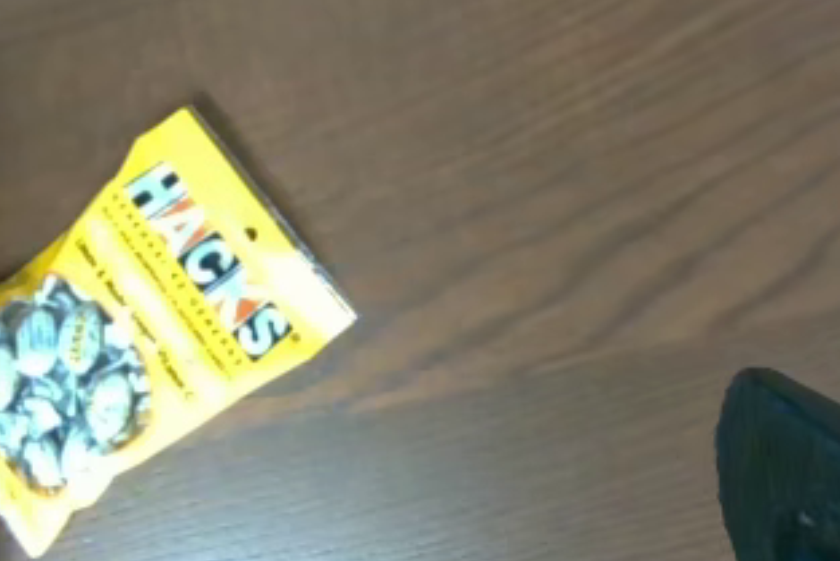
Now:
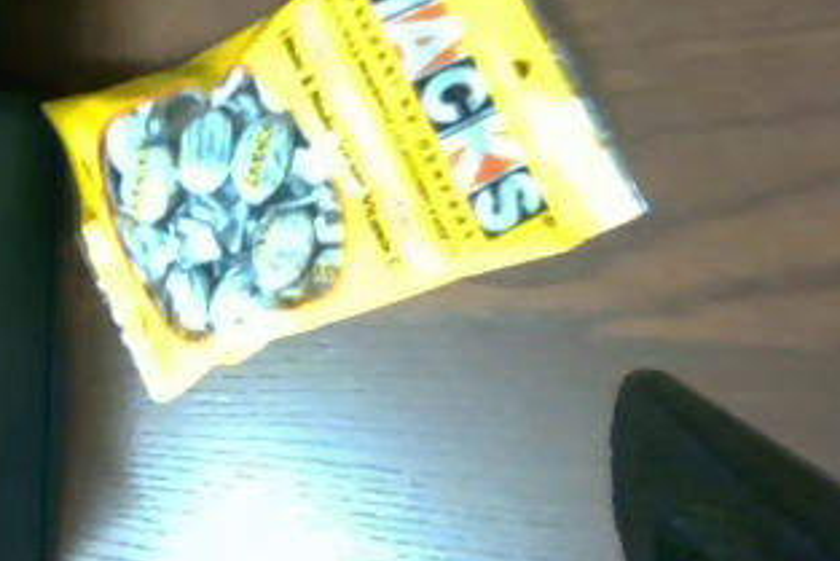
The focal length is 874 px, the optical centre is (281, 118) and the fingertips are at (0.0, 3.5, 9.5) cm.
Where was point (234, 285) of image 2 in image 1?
[76, 442]
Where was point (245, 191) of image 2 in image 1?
[72, 367]
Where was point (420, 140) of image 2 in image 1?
[190, 300]
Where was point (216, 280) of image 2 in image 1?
[61, 442]
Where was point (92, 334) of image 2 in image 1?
out of view
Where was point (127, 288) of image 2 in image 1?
out of view
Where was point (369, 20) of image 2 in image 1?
[137, 220]
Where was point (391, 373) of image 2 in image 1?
[211, 483]
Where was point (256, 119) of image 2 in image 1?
[72, 309]
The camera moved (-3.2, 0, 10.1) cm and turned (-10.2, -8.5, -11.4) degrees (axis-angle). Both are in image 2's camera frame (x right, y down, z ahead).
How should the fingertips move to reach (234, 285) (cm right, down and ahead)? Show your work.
Same point in image 1: (76, 442)
Lens distortion: small
Without the rotation = (76, 442) rotated by (10.2, 8.5, 11.4) degrees = (174, 238)
Disparity in x = 174 − 234 = -60 px
Pixels from centre = 174 − 281 = -107 px
Depth = (focal length × move right − pixels from centre × move ahead) ÷ disparity = (874 × (-3.2) − (-107) × 10.1) ÷ (-60) = (-2796.8 − (-1080.7)) ÷ (-60) = -1716.1 ÷ (-60) = 28.6 cm
Right of the camera = (x − centre x) × depth ÷ focal length = (234 − 281) × 28.6 ÷ 874 = -1.5 cm
Down from the camera = (y − centre y) × depth ÷ focal length = (285 − 118) × 28.6 ÷ 874 = 5.5 cm
From the fingertips = (right, down, depth) − fingertips = (-1.5, 5.5, 28.6) − (0.0, 3.5, 9.5) = (-1.5, 2.0, 19.1) cm
Between the fingers? no
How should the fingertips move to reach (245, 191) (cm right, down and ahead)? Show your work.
Same point in image 1: (72, 367)
Lens distortion: small
Without the rotation = (72, 367) rotated by (10.2, 8.5, 11.4) degrees = (182, 171)
Disparity in x = 182 − 245 = -63 px
Pixels from centre = 182 − 281 = -99 px
Depth = (focal length × move right − pixels from centre × move ahead) ÷ disparity = (874 × (-3.2) − (-99) × 10.1) ÷ (-63) = (-2796.8 − (-999.9)) ÷ (-63) = -1796.9 ÷ (-63) = 28.5 cm
Right of the camera = (x − centre x) × depth ÷ focal length = (245 − 281) × 28.5 ÷ 874 = -1.2 cm
Down from the camera = (y − centre y) × depth ÷ focal length = (191 − 118) × 28.5 ÷ 874 = 2.4 cm
From the fingertips = (right, down, depth) − fingertips = (-1.2, 2.4, 28.5) − (0.0, 3.5, 9.5) = (-1.2, -1.1, 19.0) cm
Between the fingers? no
